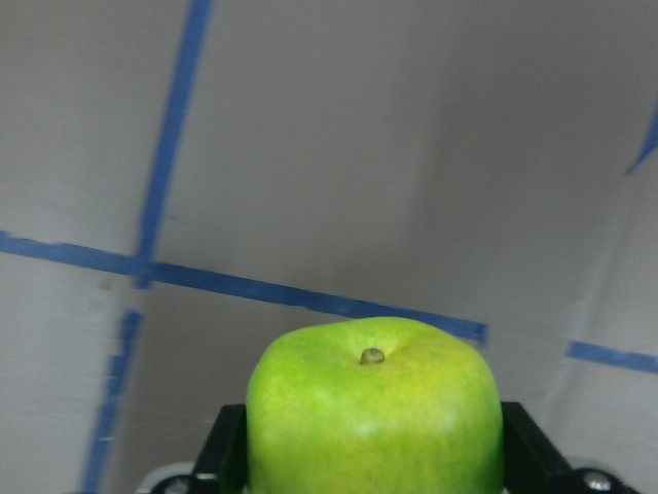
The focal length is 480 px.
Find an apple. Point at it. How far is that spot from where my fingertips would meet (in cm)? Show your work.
Where the fingertips would meet: at (368, 420), depth ≈ 16.0 cm
Apple: at (371, 406), depth ≈ 13.4 cm
Forward = object depth - fingertip depth = 13.4 - 16.0 = -2.6 cm
Right of the fingertips ≈ -0.1 cm
Down from the fingertips ≈ -1.3 cm
Straight-line distance = sqrt(forward^2 + right^2 + down^2) = sqrt((-2.6)^2 + (-0.1)^2 + (-1.3)^2) = 2.9 cm
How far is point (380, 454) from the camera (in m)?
0.129
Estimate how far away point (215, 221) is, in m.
0.215
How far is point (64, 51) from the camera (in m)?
0.194
